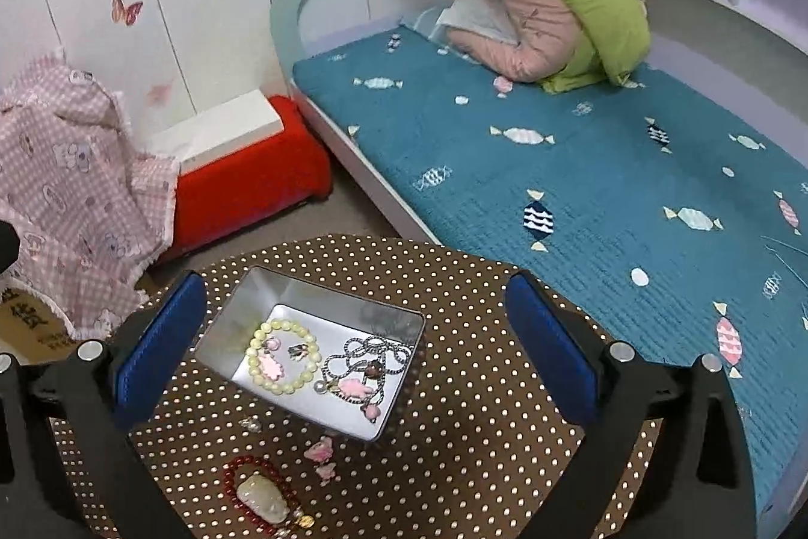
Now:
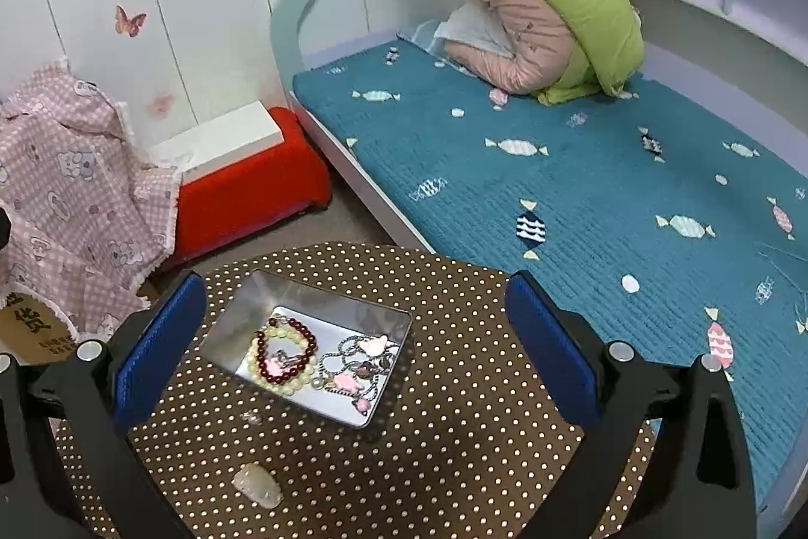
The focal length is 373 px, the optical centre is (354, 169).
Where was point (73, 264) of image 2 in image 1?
[69, 258]
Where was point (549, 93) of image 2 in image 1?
[554, 81]
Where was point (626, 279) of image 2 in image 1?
[635, 272]
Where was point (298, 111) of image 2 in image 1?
[298, 99]
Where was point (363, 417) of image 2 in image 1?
[372, 426]
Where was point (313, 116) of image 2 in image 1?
[313, 104]
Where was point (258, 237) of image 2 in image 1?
[258, 228]
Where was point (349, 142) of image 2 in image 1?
[351, 130]
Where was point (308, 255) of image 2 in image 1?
[310, 249]
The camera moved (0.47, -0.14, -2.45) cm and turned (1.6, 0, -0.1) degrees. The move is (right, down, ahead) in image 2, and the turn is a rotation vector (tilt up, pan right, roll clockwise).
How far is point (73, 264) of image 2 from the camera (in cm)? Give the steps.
Same point in image 1: (69, 258)
Lens distortion: too large to triangulate
Depth ≈ 62.5 cm
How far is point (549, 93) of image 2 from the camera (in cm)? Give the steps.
Same point in image 1: (554, 81)
Lens distortion: too large to triangulate
Depth ≈ 104.5 cm
